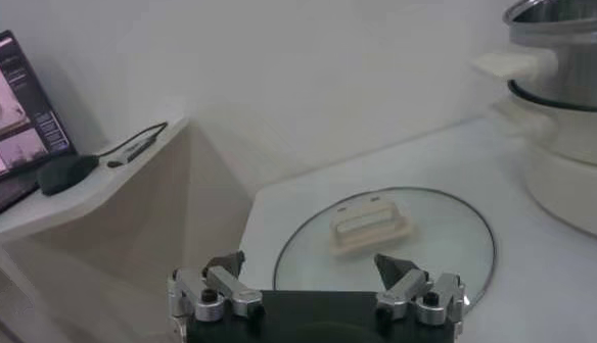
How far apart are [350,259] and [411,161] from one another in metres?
0.246

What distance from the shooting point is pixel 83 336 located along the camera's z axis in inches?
40.62

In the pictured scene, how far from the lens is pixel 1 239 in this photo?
425 mm

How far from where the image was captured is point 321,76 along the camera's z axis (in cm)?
63.7

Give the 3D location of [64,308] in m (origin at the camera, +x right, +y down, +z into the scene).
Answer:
(-0.692, 0.406, 0.978)

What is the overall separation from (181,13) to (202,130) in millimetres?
221

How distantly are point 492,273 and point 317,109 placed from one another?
425 millimetres

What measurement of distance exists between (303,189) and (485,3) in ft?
1.478

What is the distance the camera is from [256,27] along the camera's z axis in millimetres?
607

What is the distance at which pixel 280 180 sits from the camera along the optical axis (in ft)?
2.432

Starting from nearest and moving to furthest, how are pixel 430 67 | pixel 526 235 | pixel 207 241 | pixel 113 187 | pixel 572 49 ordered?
pixel 572 49 < pixel 526 235 < pixel 113 187 < pixel 430 67 < pixel 207 241

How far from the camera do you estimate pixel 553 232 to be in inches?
14.33

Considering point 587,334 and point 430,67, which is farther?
point 430,67

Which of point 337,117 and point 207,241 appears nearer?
point 337,117

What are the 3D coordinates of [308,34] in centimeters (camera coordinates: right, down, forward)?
(1.8, -24.6, 60.6)

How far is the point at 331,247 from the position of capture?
0.426m

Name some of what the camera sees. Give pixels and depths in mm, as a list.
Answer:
- steamer (571,110): 285 mm
- cover (383,243): 438 mm

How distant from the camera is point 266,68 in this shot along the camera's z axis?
0.639 meters
